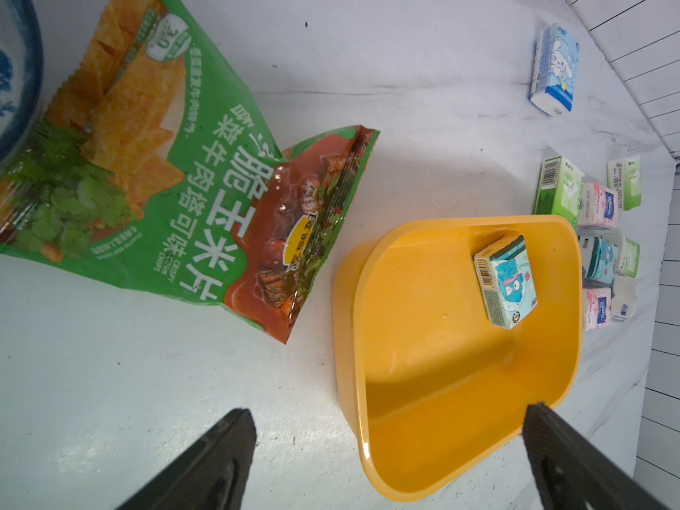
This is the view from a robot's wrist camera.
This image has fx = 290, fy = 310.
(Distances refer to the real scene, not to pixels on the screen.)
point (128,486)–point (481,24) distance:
0.42 metres
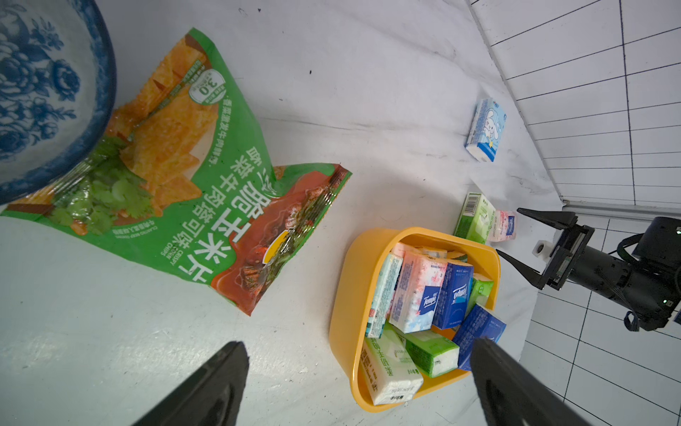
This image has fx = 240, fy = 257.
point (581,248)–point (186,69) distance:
0.46 metres
